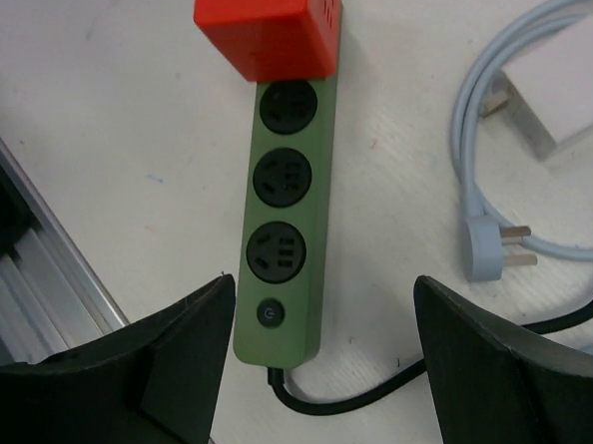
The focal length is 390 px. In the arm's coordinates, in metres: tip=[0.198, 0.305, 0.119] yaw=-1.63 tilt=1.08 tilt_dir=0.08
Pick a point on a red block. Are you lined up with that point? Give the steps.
Red block: at (276, 37)
Spot straight below the gripper: (366, 296)
Offset right in the image: about -0.028 m
Offset up in the image: about 0.125 m
Image right, in the arm's axes = (cos(yaw), sin(yaw)) = (cos(-1.63), sin(-1.63)) = (-0.059, -0.998)
Image up, in the arm's axes = (-sin(yaw), cos(yaw)) = (0.998, -0.059)
Move = offset right * image right + offset up * image up = -0.028 * (-0.059, -0.998) + 0.125 * (0.998, -0.059) = (0.126, 0.021) m
Target = tip + move = (0.198, 0.305) + (0.126, 0.021) = (0.324, 0.326) m
Length of the move = sqrt(0.126^2 + 0.021^2) = 0.128 m
Lined up (within 0.02 m)? 0.128 >= 0.02, so no
